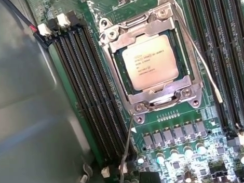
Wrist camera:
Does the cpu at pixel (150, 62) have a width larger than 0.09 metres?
No.
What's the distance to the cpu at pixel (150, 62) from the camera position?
0.178 metres.
